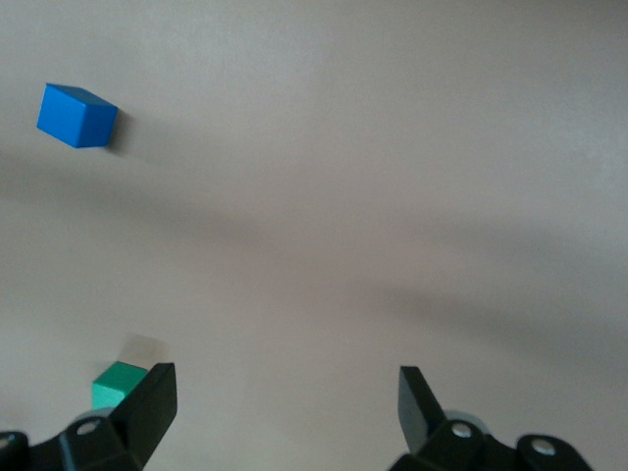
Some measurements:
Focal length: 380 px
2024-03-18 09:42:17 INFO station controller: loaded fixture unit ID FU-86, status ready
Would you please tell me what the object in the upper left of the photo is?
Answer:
A blue cube
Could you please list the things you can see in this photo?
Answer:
I can see a blue cube, a green cube and the two black fingers of a gripper on a plain pale surface.
how far left or right do the fingers have to go to be in line with the green cube at column 118, row 385
Measure in centimeters. A rough figure will do.
Answer:
left 25
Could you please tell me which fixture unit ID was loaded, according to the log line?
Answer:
The fixture unit ID that was loaded is FU-86.
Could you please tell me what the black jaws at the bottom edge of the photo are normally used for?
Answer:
Gripping and picking up objects
how much further forward from the fingertips to the green cube at column 118, row 385
Measure in centimeters. A rough figure will do. Number only.
Answer:
31
